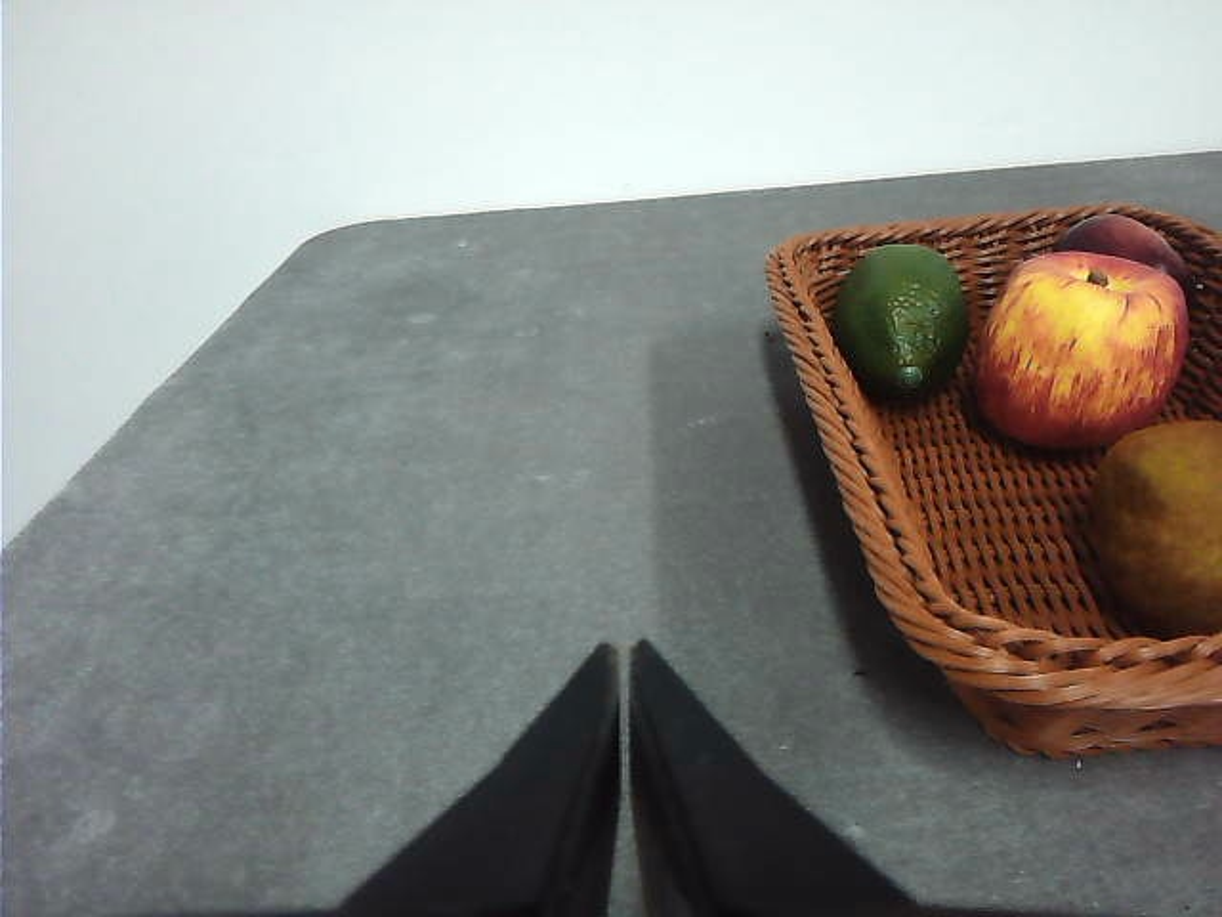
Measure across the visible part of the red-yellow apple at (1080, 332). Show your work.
Actual size ≈ 7.5 cm
Edge pixels: (1080, 251), (1080, 447)
Apparent size = 447 - 251 = 196 px
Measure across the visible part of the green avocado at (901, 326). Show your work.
Actual size ≈ 7.0 cm
Edge pixels: (901, 245), (901, 402)
Apparent size = 402 - 245 = 157 px
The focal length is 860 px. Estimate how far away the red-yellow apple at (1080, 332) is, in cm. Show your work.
Depth = focal length * actual size / apparent size = 860 * 7.5 / 196 = 32.9 cm
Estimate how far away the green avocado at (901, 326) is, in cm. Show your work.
Depth = focal length * actual size / apparent size = 860 * 7.0 / 157 = 38.3 cm
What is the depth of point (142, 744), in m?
0.27
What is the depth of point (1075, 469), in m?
0.33
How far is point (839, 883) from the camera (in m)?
0.07
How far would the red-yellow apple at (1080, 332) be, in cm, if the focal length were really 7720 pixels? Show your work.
Depth = focal length * actual size / apparent size = 7720 * 7.5 / 196 = 295.4 cm
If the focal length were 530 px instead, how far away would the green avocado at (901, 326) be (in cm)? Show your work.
Depth = focal length * actual size / apparent size = 530 * 7.0 / 157 = 23.6 cm
